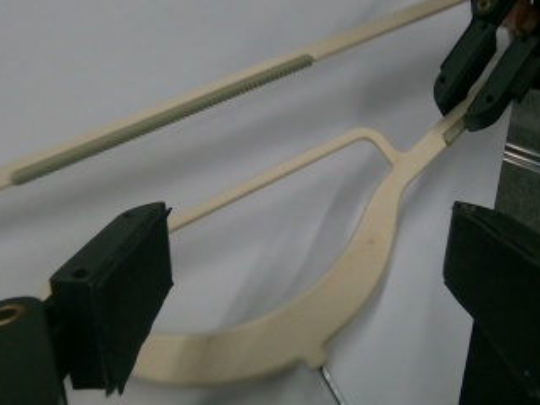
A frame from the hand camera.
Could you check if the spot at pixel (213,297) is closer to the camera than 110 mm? No.
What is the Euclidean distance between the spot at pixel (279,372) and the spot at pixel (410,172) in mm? Around 97 mm.
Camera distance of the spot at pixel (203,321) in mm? Around 144 mm.
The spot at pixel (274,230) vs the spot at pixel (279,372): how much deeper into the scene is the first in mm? Around 37 mm.
